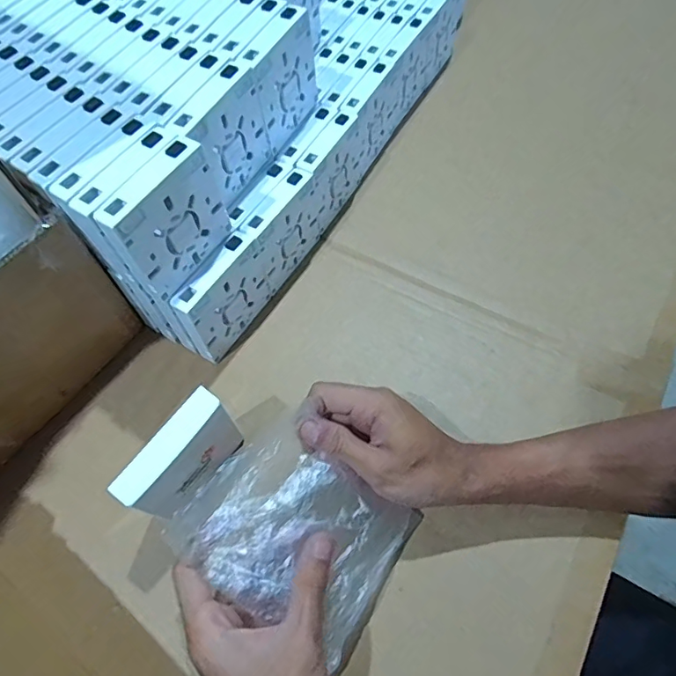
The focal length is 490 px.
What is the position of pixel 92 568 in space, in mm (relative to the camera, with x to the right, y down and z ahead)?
(-183, 171, 366)

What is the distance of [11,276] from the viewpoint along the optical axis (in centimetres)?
32.4

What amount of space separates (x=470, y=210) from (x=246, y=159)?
243 mm

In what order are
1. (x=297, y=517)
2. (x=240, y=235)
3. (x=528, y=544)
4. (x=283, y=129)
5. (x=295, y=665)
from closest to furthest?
(x=295, y=665) → (x=297, y=517) → (x=528, y=544) → (x=240, y=235) → (x=283, y=129)

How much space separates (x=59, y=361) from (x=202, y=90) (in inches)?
9.51

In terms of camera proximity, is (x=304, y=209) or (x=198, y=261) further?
(x=304, y=209)

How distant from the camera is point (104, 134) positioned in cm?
34.3

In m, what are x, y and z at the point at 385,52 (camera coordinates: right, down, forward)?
(0.050, -0.300, 0.517)

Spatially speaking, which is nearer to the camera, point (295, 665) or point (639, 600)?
point (295, 665)

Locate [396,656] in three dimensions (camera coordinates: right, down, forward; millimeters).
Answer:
(39, 214, 330)

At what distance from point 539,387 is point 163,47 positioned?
1.357 ft

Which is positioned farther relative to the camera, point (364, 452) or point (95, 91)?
point (95, 91)

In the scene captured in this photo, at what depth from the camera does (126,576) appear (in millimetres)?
362

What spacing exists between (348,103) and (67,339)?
337mm

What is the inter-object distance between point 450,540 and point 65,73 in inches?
18.07

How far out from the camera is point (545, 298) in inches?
18.31

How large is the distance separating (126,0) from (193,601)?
1.570ft

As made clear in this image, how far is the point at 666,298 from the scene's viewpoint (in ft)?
1.49

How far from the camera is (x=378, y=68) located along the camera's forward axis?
50.4 centimetres

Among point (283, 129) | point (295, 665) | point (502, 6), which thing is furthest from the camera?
point (502, 6)

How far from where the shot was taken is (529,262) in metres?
0.49

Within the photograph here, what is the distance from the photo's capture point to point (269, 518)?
316 millimetres

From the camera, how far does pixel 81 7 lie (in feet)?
1.37
